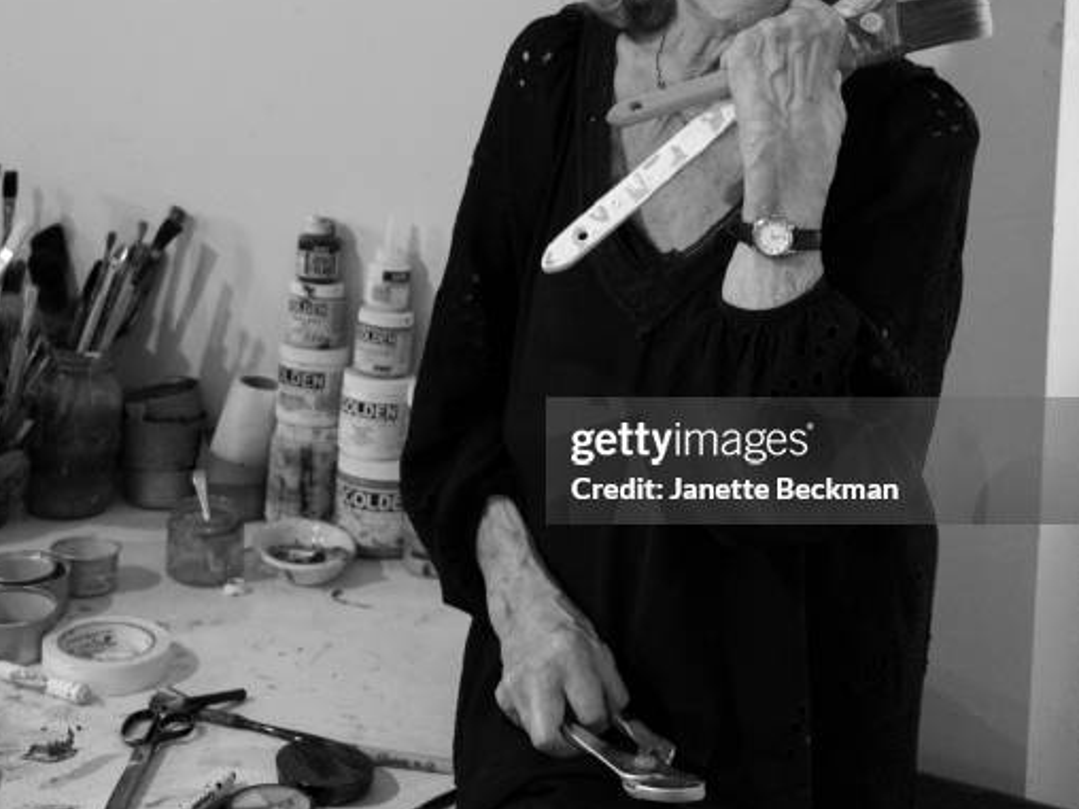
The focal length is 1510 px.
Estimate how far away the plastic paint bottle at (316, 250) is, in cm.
140.3
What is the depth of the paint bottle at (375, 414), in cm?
135.5
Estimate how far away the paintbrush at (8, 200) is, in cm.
151.6
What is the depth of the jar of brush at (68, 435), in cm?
141.1
